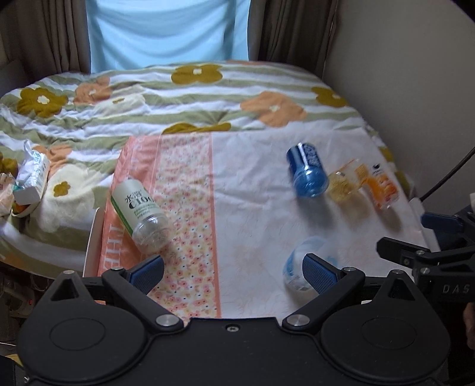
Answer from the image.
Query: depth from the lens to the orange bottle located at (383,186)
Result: 362 millimetres
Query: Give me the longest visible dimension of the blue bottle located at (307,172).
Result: 100 millimetres
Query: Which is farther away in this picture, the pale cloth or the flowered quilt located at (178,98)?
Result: the flowered quilt
